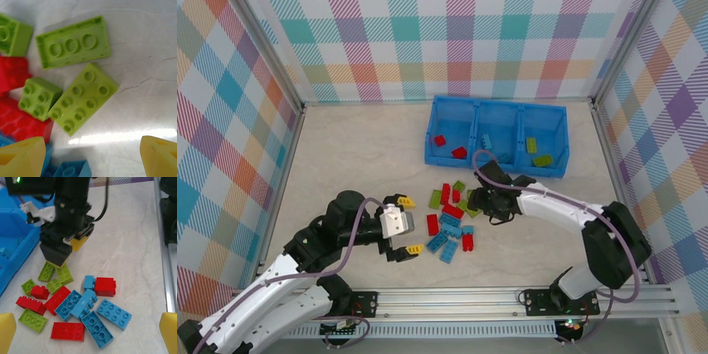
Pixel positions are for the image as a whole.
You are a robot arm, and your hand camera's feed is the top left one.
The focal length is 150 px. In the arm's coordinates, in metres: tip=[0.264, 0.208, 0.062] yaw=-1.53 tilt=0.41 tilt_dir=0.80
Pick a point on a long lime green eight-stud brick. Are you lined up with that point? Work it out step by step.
Long lime green eight-stud brick: pixel (84, 97)
Where the gripper would land: (106, 117)
Error right in the image ≈ -0.016 m
Error up in the image ≈ 0.023 m
Image right, in the arm's axes = (cos(yaw), sin(yaw)) = (cos(-1.53), sin(-1.53)) = (0.041, -0.999)
Image up, in the arm's axes = (-sin(yaw), cos(yaw)) = (0.999, 0.041)
Move = error right × image right + error up × image up = -0.016 × (0.041, -0.999) + 0.023 × (0.999, 0.041) = (0.022, 0.017) m
New position = tip + move = (0.264, 0.208) + (0.022, 0.017) = (0.286, 0.225) m
Length of the move = √(0.022² + 0.017²) = 0.028 m
Lined up (within 0.02 m)? 0.028 ≥ 0.02, so no
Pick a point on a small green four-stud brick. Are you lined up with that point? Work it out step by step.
Small green four-stud brick: pixel (40, 97)
Where the gripper would land: (106, 117)
Error right in the image ≈ -0.057 m
Error up in the image ≈ 0.021 m
Image right, in the arm's axes = (cos(yaw), sin(yaw)) = (cos(-1.53), sin(-1.53)) = (0.041, -0.999)
Image up, in the arm's axes = (-sin(yaw), cos(yaw)) = (0.999, 0.041)
Move = error right × image right + error up × image up = -0.057 × (0.041, -0.999) + 0.021 × (0.999, 0.041) = (0.019, 0.058) m
New position = tip + move = (0.264, 0.208) + (0.019, 0.058) = (0.283, 0.266) m
Length of the move = √(0.019² + 0.058²) = 0.061 m
Lined up (within 0.02 m)? 0.061 ≥ 0.02, so no
